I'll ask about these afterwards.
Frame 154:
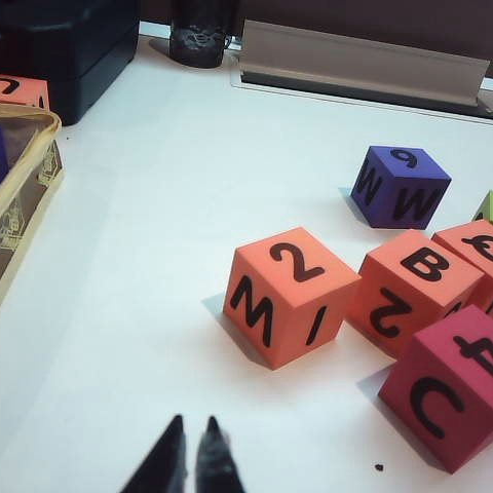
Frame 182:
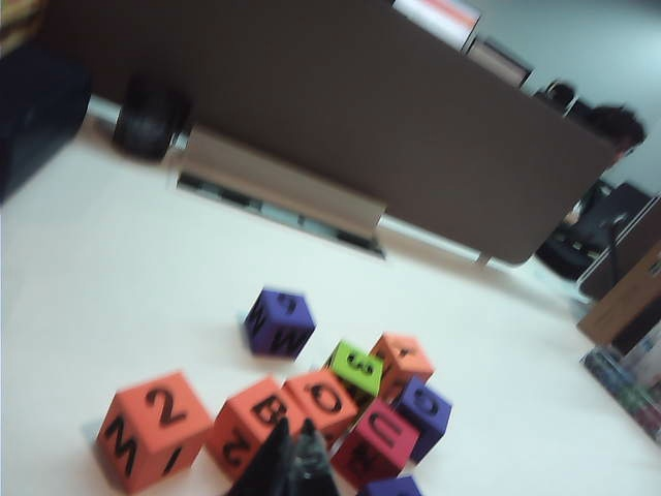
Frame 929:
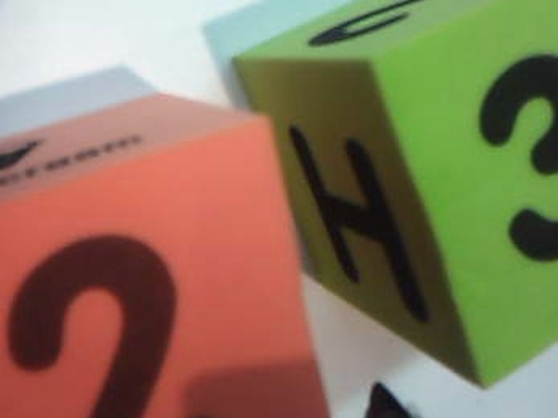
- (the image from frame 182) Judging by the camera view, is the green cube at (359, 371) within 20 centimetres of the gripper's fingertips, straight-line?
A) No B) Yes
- A
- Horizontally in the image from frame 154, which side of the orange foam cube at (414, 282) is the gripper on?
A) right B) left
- B
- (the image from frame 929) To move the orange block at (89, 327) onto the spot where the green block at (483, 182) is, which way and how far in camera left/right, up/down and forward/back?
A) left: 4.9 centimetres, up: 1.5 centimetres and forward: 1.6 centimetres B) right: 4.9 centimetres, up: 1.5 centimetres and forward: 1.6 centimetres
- B
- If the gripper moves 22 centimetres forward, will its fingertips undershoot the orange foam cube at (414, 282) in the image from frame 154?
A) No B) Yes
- A
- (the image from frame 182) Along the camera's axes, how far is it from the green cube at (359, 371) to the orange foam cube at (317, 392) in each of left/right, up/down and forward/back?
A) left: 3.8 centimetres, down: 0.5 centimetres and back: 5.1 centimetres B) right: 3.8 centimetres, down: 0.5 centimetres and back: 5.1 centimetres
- A
